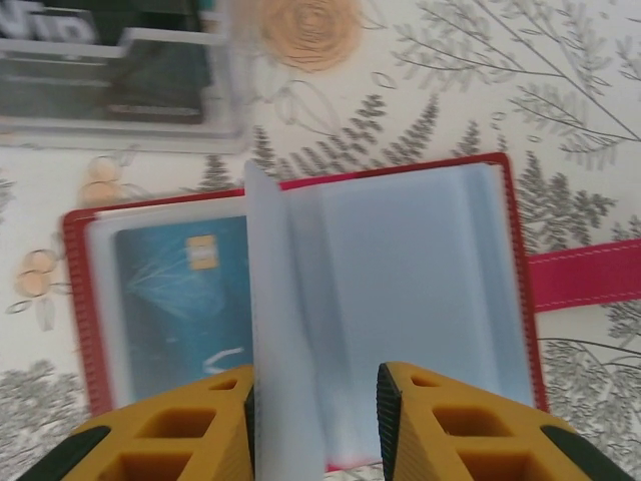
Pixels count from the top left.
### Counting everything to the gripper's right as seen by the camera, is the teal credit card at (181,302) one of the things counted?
No

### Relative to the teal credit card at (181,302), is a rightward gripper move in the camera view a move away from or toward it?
Away from

